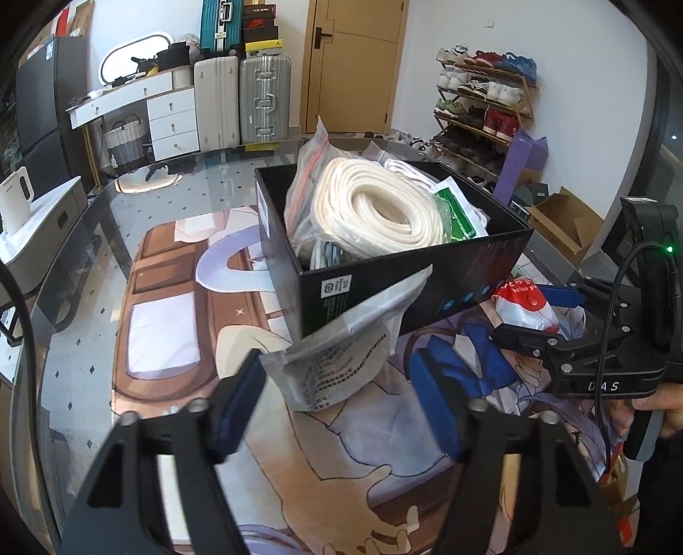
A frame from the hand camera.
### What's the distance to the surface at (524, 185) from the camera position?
Approximately 107 centimetres.

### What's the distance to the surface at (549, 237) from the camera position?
Approximately 89 centimetres.

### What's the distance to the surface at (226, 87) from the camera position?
Approximately 121 centimetres.

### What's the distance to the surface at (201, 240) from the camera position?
Approximately 22 centimetres.

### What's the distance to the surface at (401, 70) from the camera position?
Approximately 186 centimetres.

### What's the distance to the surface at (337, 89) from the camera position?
Approximately 188 centimetres.

